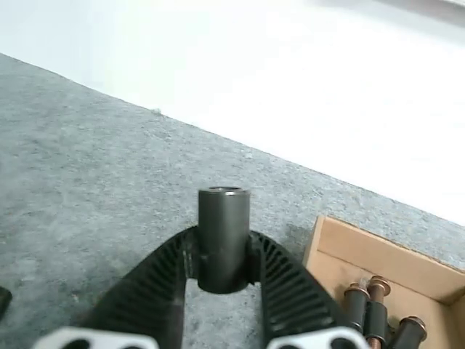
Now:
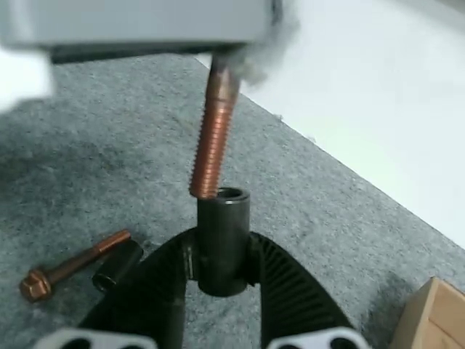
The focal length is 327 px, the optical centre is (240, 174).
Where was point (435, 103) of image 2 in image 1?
[288, 61]
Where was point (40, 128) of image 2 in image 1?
out of view
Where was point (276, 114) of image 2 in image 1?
[154, 109]
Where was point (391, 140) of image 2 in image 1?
[263, 105]
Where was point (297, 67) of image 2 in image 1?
[158, 57]
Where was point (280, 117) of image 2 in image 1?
[158, 110]
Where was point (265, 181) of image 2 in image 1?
[151, 177]
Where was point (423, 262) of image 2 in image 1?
[317, 206]
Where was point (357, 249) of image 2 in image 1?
[254, 213]
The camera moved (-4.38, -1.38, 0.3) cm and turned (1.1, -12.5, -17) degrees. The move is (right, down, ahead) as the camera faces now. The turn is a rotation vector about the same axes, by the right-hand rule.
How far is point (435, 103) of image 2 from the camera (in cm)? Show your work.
In image 1: (288, 61)
Lens distortion: small
With the camera's turn undone = (288, 61) rotated by (-1.1, 12.5, 17) degrees = (396, 91)
Disparity in x = 396 - 435 = -39 px
Pixels from centre = 396 - 240 = 156 px
Depth = (focal length * move right - pixels from centre * move ahead) / disparity = (327 * (-4.38) - 156 * 0.3) / (-39) = (-1432.26 - 46.8) / (-39) = -1479.06 / (-39) = 37.9 cm
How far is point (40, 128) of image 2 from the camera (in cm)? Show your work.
In image 1: out of view, so can't triangulate
Depth by eye ≈ 29.4 cm
